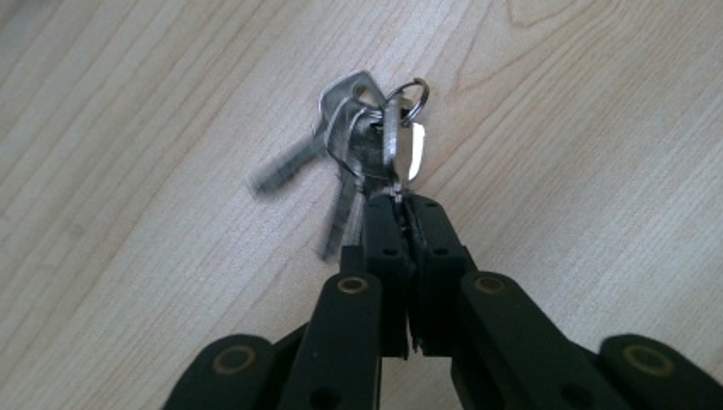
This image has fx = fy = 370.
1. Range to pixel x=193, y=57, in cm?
12.1 centimetres.
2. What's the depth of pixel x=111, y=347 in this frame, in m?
Roughly 0.124 metres.
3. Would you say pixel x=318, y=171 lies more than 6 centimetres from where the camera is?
Yes
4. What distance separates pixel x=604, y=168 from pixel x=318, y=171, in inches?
The distance is about 3.7 inches.
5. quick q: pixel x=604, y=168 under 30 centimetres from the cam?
Yes
